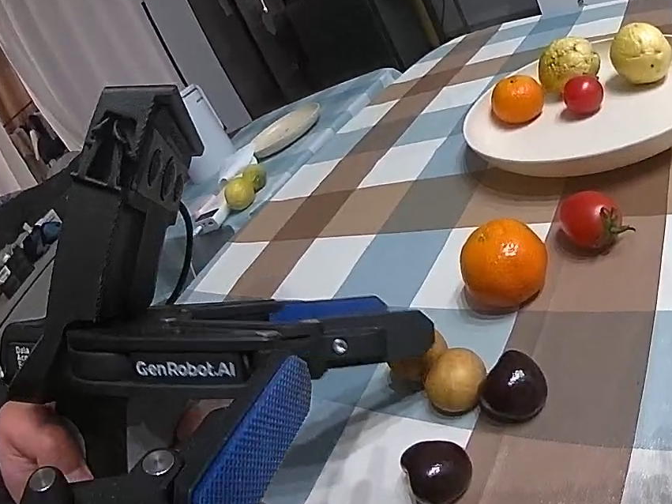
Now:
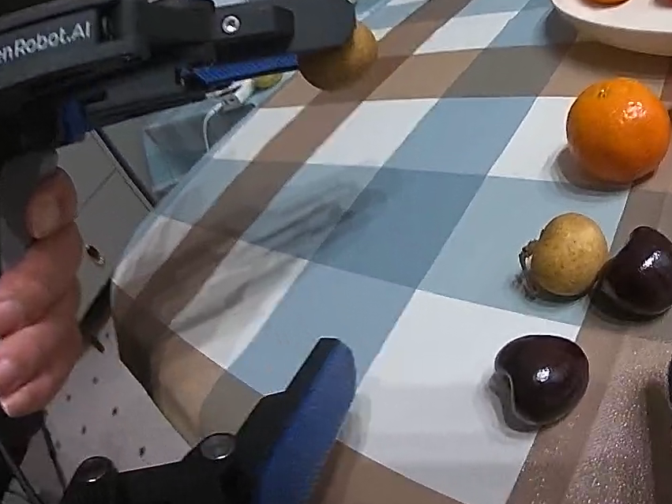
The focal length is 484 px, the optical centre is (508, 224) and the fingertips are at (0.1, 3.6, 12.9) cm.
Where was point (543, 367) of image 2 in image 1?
[435, 464]
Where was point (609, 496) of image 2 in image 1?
out of view
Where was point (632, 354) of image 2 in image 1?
[508, 449]
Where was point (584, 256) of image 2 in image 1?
[460, 382]
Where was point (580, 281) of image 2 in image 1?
[460, 401]
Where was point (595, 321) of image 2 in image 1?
[483, 425]
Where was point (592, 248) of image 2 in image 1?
[468, 374]
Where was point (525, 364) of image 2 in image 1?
[421, 463]
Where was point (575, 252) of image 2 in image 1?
[451, 380]
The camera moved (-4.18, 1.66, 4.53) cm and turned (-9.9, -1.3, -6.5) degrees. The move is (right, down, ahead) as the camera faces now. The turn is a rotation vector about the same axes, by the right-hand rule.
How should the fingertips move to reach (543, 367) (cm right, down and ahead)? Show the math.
Match in image 1: (435, 464)
Lens distortion: too large to triangulate
Depth: about 12.3 cm
Right of the camera: about 0.9 cm
Down from the camera: about 3.8 cm
Offset = (right, down, depth) - fingertips = (0.9, 3.8, 12.3) - (0.1, 3.6, 12.9) = (0.8, 0.2, -0.6) cm
Would closing now pinch that exact spot? yes
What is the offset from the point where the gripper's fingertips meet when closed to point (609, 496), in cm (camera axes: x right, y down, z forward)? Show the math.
Match in image 1: out of view, so can't triangulate
Depth: about 11.2 cm
Right of the camera: about 2.7 cm
Down from the camera: about 7.2 cm
Offset = (right, down, depth) - fingertips = (2.7, 7.2, 11.2) - (0.1, 3.6, 12.9) = (2.6, 3.6, -1.7) cm
Would closing now pinch that exact spot? no
